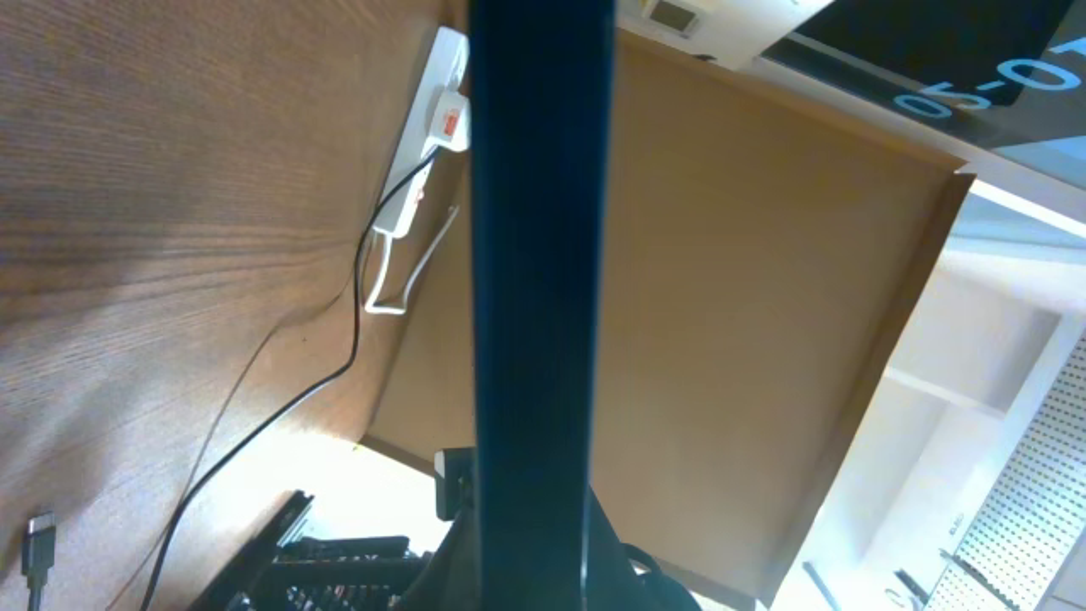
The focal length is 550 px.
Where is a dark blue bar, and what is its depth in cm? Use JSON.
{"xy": [540, 41], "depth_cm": 5.0}
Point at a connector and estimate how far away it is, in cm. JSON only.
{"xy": [39, 542], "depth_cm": 23.3}
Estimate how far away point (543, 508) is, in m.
0.065
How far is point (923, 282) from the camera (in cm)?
89.9
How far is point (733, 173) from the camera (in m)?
0.914
